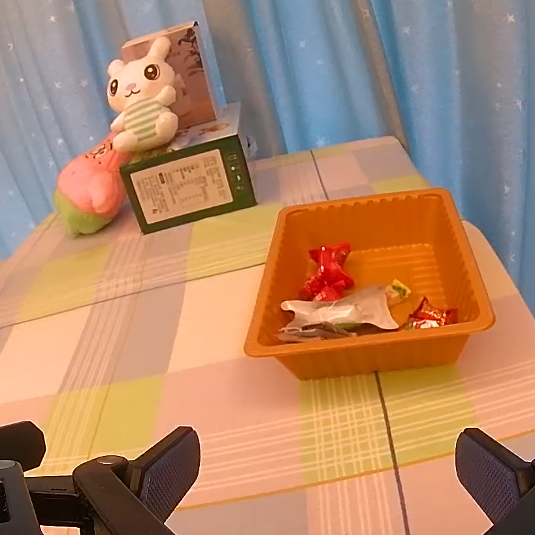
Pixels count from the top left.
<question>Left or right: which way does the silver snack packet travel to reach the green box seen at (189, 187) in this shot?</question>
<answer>left</answer>
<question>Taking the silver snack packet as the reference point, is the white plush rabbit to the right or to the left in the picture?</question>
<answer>left</answer>
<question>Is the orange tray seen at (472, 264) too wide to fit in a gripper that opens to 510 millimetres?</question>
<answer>no</answer>
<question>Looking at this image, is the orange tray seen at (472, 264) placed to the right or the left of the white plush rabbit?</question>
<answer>right</answer>
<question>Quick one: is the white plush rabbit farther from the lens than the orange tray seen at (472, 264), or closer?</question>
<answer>farther</answer>
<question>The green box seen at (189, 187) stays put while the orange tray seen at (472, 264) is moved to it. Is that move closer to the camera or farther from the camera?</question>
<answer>farther</answer>
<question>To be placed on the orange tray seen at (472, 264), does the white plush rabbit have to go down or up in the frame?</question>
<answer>down</answer>
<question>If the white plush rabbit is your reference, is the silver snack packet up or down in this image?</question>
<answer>down</answer>
